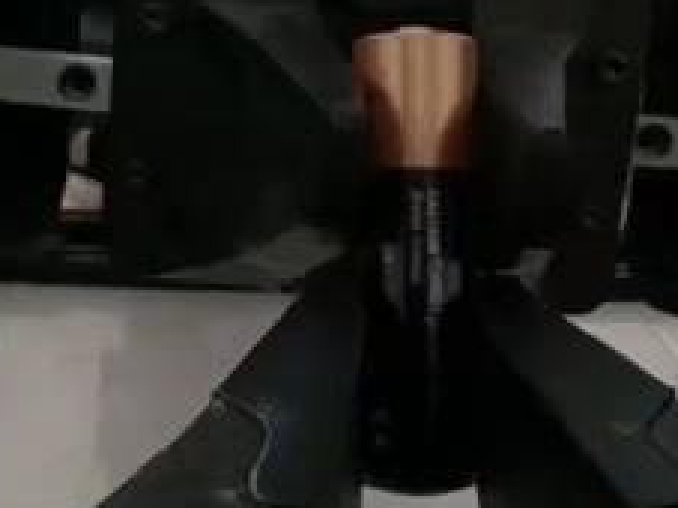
The copper-topped battery near <413, 61> — depth? Reply in plain English.
From the lens, the copper-topped battery near <413, 61> is about 103 mm away.

What would you say the width of the copper-topped battery near <413, 61> is? Reply in plain English.
For the copper-topped battery near <413, 61>, the width is 12 mm.

